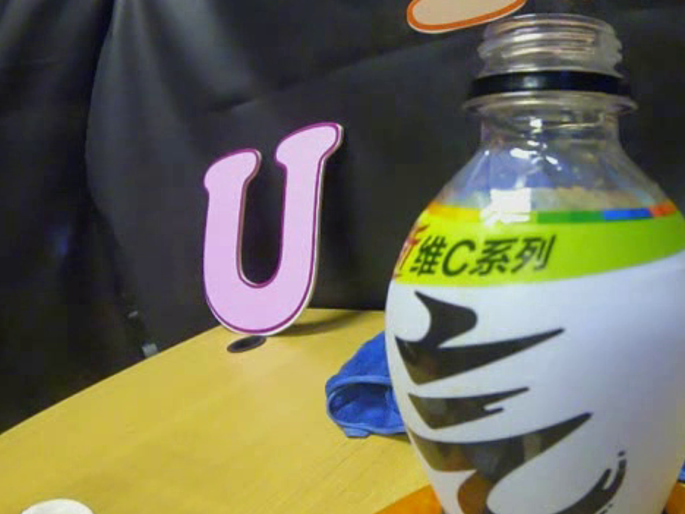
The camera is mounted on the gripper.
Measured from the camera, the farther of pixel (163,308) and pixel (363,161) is pixel (163,308).
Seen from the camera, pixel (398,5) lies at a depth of 18.6 inches.
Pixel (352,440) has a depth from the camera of 12.8 inches.
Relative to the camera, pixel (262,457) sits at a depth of 13.1 inches.
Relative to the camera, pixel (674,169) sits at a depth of 13.1 inches.
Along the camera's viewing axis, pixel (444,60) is 18.0 inches out.
